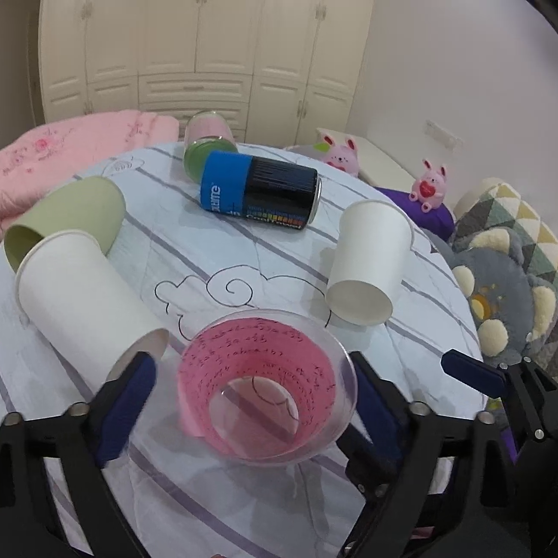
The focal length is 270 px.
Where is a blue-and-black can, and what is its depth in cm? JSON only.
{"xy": [280, 192], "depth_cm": 22.8}
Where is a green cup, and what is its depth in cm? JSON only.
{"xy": [92, 204], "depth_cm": 17.3}
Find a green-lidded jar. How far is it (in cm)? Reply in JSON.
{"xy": [208, 132], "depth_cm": 27.0}
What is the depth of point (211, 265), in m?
0.218
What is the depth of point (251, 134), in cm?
175.0
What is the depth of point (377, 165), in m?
1.133
